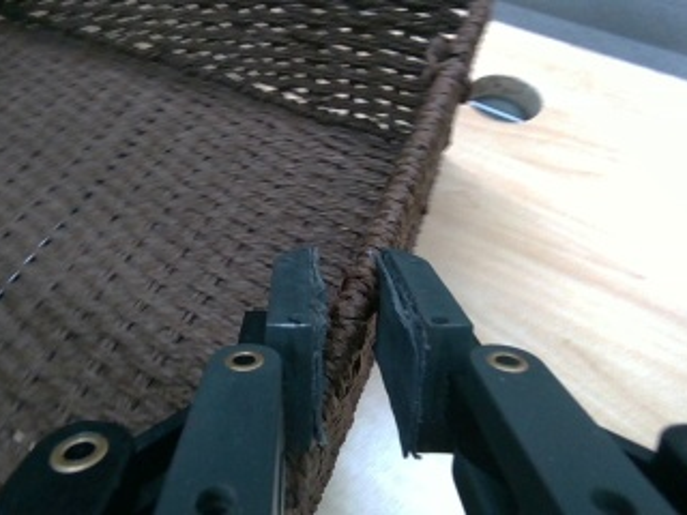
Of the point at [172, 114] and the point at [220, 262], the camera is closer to the point at [220, 262].
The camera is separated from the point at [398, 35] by 23.5 centimetres.
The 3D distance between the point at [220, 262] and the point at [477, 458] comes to 18.5 centimetres.
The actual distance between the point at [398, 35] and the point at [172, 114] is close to 14.8 centimetres.
